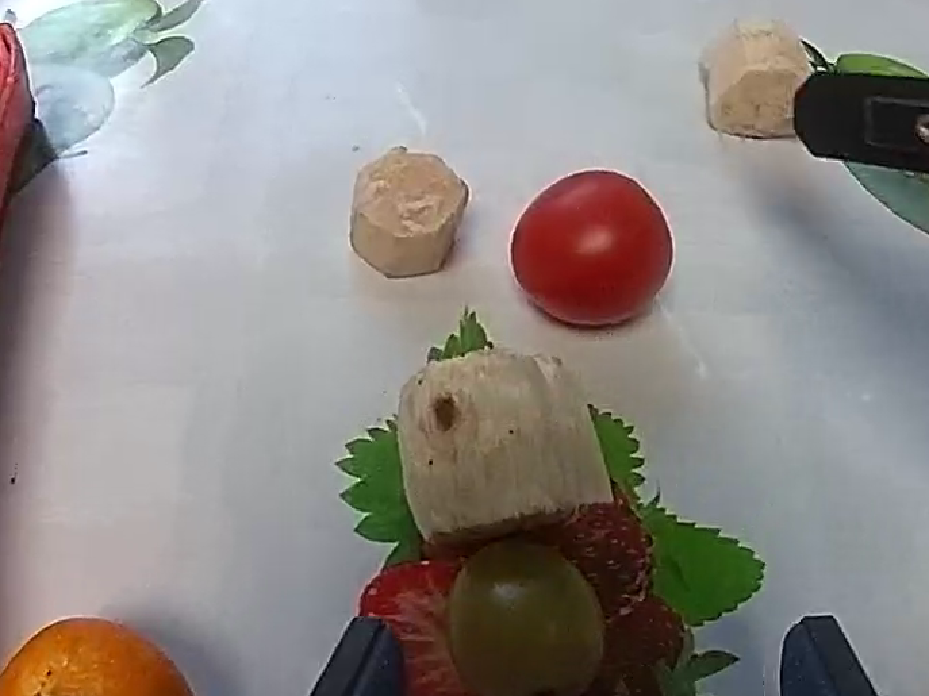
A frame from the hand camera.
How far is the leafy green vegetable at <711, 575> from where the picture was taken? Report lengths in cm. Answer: 15.8 centimeters.
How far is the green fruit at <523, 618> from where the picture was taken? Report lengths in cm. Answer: 12.5 centimeters.
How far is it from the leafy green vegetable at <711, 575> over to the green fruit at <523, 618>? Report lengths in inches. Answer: 1.9 inches.
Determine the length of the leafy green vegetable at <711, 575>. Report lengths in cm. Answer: 2.7 centimeters.
